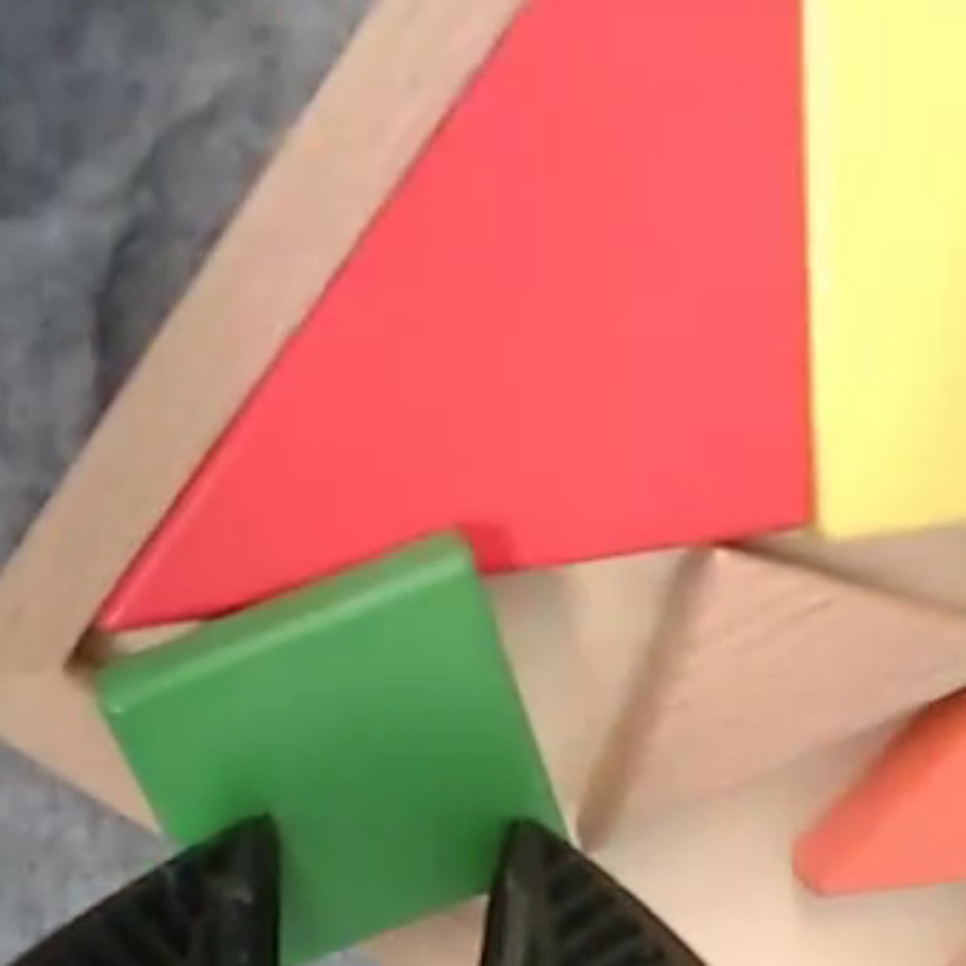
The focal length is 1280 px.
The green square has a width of 1.4 inches.
